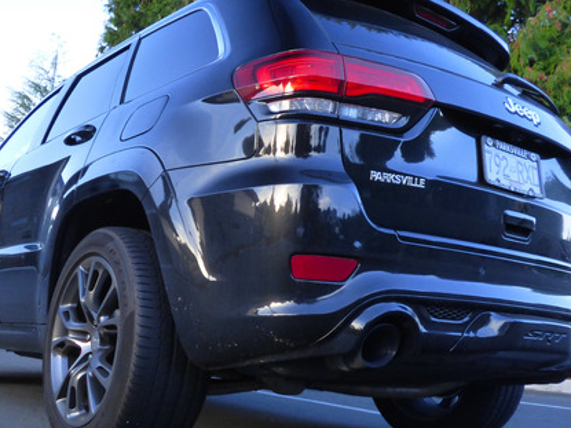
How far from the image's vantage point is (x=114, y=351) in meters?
3.06

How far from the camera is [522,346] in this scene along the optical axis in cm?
289

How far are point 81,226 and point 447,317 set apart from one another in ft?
5.75

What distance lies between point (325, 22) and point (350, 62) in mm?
300

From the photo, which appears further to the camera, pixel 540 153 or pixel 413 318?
pixel 540 153

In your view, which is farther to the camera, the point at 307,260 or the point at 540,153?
the point at 540,153

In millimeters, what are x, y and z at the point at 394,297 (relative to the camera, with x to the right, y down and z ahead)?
(340, 262, 2569)

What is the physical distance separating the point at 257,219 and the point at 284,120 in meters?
0.33

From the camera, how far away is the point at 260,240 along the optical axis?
256cm

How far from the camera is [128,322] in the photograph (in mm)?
2889

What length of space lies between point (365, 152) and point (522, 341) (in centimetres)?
89

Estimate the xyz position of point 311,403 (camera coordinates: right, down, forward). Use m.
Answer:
(0.18, 1.35, 5.83)

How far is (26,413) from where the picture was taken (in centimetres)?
423

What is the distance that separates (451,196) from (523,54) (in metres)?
12.4

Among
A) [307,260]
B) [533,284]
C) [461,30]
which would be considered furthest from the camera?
[461,30]

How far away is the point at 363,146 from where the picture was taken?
2.67 m

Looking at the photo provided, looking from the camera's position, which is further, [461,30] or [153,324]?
[461,30]

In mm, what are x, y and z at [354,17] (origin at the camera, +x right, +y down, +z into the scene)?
(262, -750, 3079)

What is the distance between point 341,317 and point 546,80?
1262 centimetres

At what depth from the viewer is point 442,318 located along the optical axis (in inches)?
106

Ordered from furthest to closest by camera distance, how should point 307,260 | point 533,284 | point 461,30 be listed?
point 461,30 → point 533,284 → point 307,260

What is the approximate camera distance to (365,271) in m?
2.56

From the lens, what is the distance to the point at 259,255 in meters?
2.56
